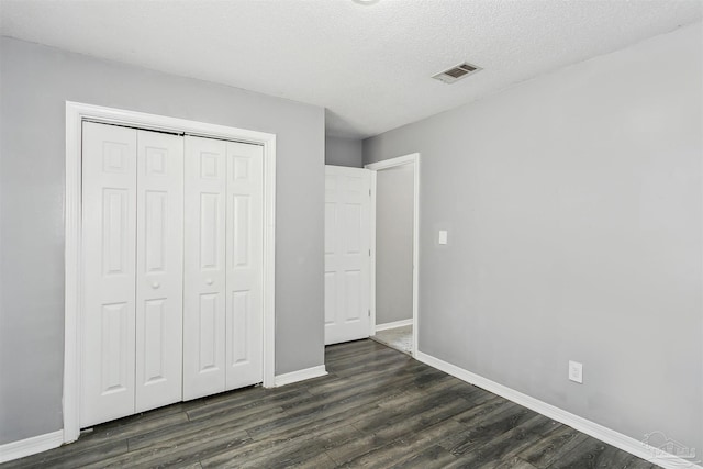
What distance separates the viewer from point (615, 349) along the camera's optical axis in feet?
7.30

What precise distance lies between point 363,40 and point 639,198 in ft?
6.29

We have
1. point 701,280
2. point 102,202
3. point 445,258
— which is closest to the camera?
point 701,280

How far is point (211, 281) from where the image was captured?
9.18 feet

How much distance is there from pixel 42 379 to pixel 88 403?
327mm

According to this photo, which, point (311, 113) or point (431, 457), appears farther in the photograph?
point (311, 113)

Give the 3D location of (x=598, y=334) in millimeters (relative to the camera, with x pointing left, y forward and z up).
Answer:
(-1619, 2312, -656)

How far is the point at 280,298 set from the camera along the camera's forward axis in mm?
3059

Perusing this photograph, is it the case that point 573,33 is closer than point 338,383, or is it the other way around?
point 573,33

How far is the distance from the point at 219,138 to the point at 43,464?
2343 millimetres

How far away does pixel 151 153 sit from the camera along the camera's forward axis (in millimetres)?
2553

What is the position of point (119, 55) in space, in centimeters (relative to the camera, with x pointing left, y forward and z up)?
(153, 231, 118)

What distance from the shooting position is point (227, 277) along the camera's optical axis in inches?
113

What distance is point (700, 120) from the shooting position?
1.91 metres

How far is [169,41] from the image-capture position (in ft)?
7.02

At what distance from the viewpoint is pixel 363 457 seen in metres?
2.08

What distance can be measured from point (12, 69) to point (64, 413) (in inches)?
83.7

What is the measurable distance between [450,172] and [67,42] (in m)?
2.99

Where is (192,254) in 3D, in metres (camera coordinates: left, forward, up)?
(1.23, 2.72, -0.15)

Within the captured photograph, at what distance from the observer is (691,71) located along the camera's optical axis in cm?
194

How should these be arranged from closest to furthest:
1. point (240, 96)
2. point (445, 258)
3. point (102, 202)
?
1. point (102, 202)
2. point (240, 96)
3. point (445, 258)

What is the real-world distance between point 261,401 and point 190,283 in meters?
1.07

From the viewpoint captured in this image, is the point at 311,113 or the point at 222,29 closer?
the point at 222,29
